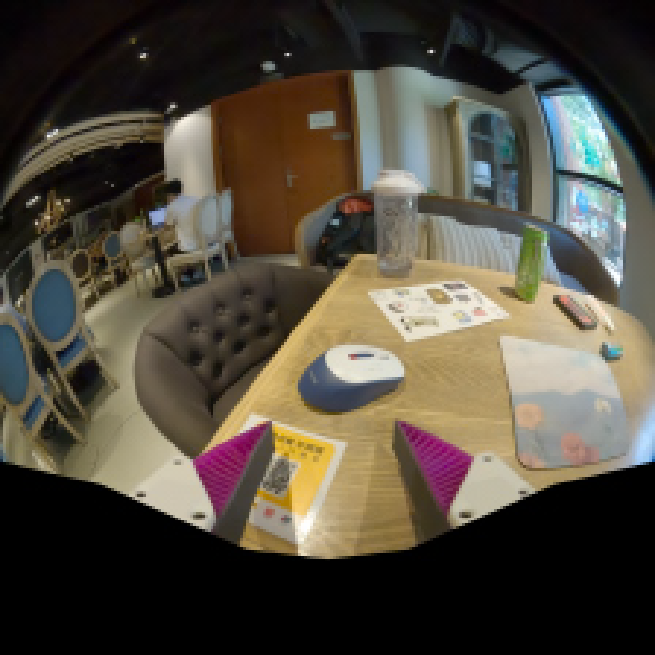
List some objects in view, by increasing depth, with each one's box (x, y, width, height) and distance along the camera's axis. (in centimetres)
- yellow QR code card: [249, 421, 96, 123]; 17.7 cm
- blue and white computer mouse: [298, 345, 106, 67]; 23.9 cm
- green bottle: [515, 225, 35, 76]; 36.0 cm
- white sticker sheet: [368, 281, 141, 61]; 39.2 cm
- clear plastic tumbler: [371, 170, 53, 108]; 39.7 cm
- brown tufted armchair: [135, 263, 198, 193]; 56.4 cm
- striped pillow: [421, 213, 140, 71]; 108.7 cm
- striped pillow: [415, 213, 15, 47]; 120.5 cm
- black backpack: [316, 199, 61, 76]; 123.0 cm
- blue upholstered chair: [167, 193, 58, 96]; 217.3 cm

